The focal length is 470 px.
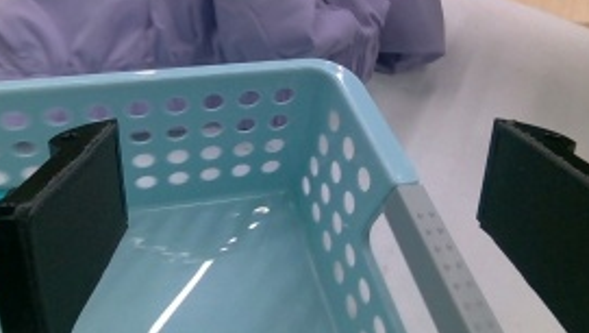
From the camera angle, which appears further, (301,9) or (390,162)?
(301,9)

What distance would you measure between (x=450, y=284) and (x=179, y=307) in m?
0.119

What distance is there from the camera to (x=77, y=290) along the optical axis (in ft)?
0.259

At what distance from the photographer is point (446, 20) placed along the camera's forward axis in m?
0.391

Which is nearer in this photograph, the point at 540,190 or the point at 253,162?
the point at 540,190

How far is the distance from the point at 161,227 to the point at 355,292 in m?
0.097

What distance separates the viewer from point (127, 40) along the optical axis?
9.84 inches

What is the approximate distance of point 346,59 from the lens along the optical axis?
0.268m

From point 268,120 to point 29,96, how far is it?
0.314ft

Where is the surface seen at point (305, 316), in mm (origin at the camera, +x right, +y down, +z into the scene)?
(4, 67, 215)

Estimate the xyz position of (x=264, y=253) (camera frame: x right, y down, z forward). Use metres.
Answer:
(-0.015, 0.042, 0.231)

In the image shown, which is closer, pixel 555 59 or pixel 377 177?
pixel 377 177

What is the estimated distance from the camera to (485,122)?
31.9 centimetres

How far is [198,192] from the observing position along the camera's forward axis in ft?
0.765

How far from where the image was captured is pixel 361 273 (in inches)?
7.50

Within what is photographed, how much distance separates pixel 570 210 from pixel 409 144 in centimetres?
21.1

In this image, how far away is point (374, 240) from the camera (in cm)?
24.6
